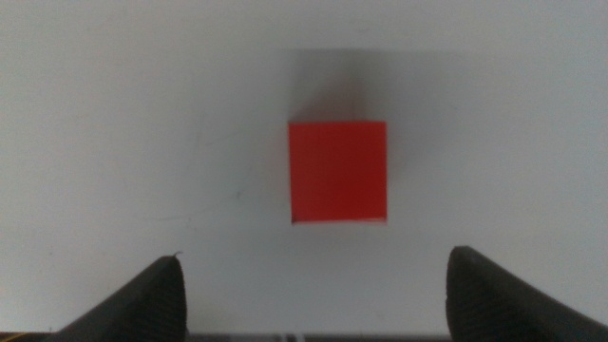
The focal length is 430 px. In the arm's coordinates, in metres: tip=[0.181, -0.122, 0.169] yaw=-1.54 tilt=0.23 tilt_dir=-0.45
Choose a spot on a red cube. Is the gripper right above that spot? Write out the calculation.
Red cube: pixel (337, 172)
Where the gripper would land: (293, 208)
Gap right in the picture ≈ 0.022 m
Gap up in the picture ≈ 0.016 m
Picture right, in the arm's axes = (cos(yaw), sin(yaw)) = (cos(-1.54), sin(-1.54)) = (0.031, -1.000)
Picture up, in the arm's axes = (-sin(yaw), cos(yaw)) = (1.000, 0.031)
Move = gap right × picture right + gap up × picture up = 0.022 × (0.031, -1.000) + 0.016 × (1.000, 0.031) = (0.017, -0.022) m
Target = tip + move = (0.181, -0.122) + (0.017, -0.022) = (0.198, -0.144) m
Length of the move = √(0.017² + (-0.022)²) = 0.028 m
Lined up (within 0.02 m)? 0.028 ≥ 0.02, so no
